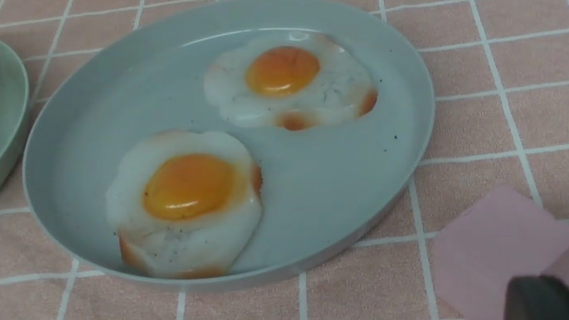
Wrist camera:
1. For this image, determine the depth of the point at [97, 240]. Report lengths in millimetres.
304 millimetres
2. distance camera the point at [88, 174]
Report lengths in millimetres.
336 millimetres
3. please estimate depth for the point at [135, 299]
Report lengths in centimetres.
28.5 centimetres
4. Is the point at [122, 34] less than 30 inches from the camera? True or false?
true
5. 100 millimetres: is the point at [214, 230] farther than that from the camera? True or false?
true
